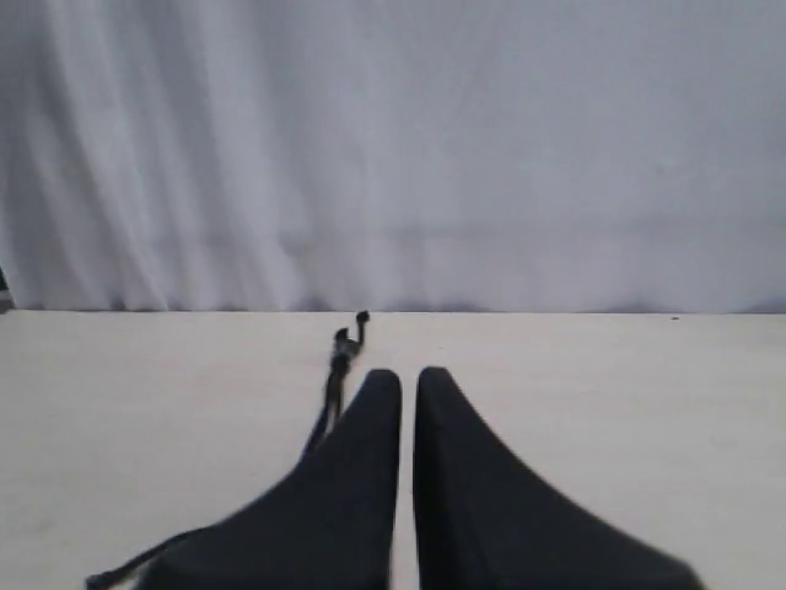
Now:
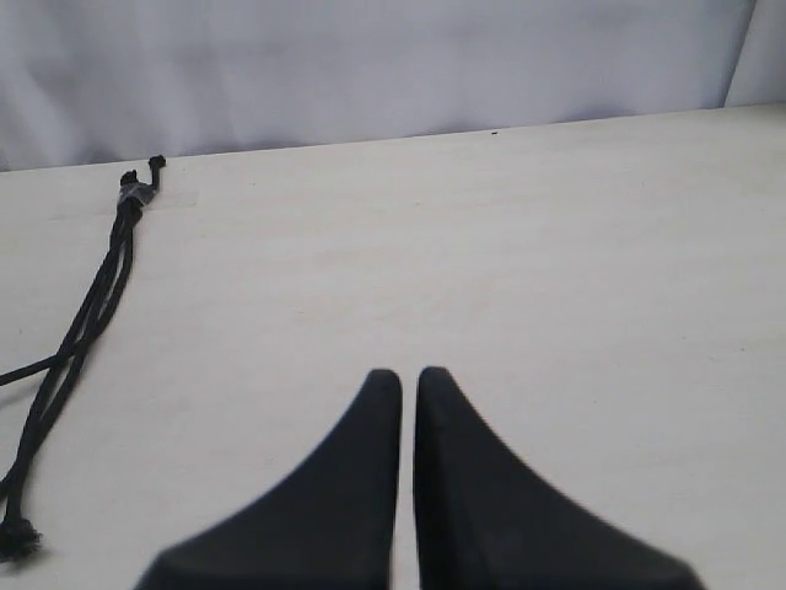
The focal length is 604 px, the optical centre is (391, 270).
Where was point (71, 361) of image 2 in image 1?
hidden
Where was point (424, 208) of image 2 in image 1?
[605, 397]
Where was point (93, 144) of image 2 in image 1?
[313, 296]
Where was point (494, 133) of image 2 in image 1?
[675, 318]
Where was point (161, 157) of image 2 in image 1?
[366, 313]
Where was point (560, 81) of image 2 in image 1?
[752, 275]
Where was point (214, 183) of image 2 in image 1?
[409, 343]
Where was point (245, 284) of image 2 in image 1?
hidden
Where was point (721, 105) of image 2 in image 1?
out of view
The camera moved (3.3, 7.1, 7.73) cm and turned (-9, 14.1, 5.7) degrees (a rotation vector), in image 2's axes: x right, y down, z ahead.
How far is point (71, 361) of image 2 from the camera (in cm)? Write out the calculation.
In image 1: hidden, so can't triangulate
Depth by eye ≈ 41.7 cm
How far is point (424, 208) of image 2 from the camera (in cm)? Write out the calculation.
In image 1: (605, 397)
Lens distortion: small
Corrected for the turn = (605, 397) rotated by (9, -14.1, -5.7) degrees = (452, 283)
Shift in y = 283 − 208 = 75 px
Pixels from centre = 283 − 270 = 13 px
Depth = (focal length × move down − pixels from centre × move ahead) / shift = (604 × 7.1 − 13 × 7.73) / 75 = (4288.4 − 100.49) / 75 = 4187.91 / 75 = 55.8 cm
